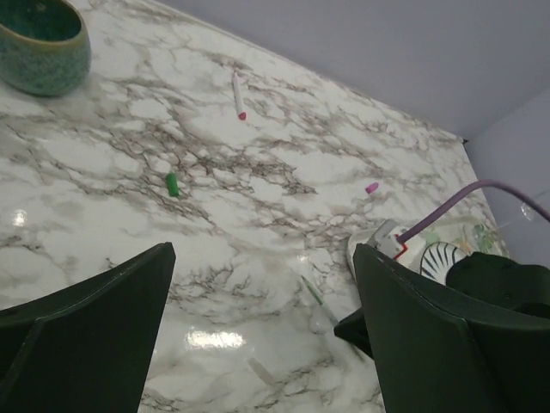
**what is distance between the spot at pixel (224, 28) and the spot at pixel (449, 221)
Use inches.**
Roughly 24.2 in.

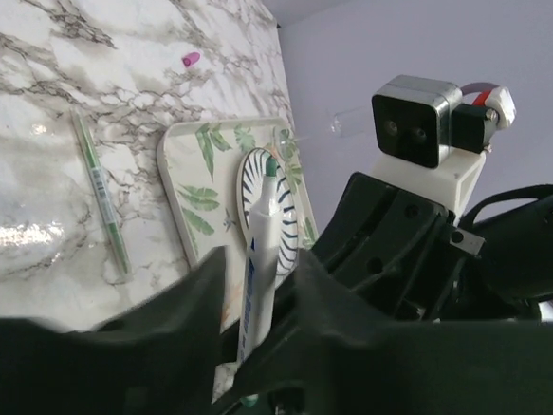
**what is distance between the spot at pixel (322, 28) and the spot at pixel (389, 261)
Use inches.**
Roughly 35.4 in.

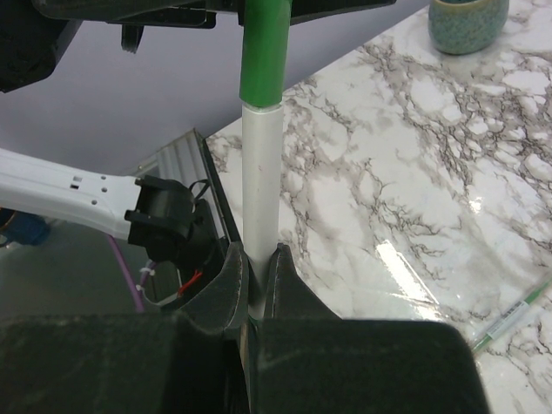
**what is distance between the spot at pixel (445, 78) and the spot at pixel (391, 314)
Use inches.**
Roughly 14.5 in.

